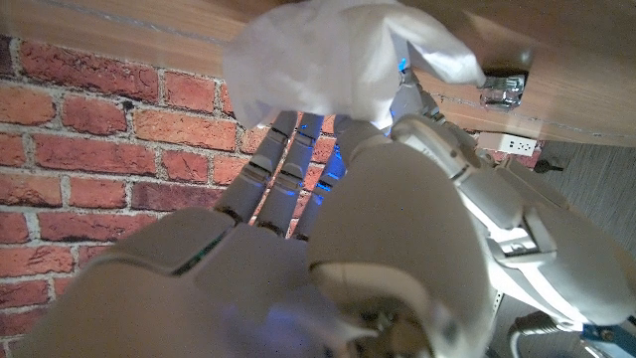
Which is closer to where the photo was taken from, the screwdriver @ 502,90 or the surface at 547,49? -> the surface at 547,49
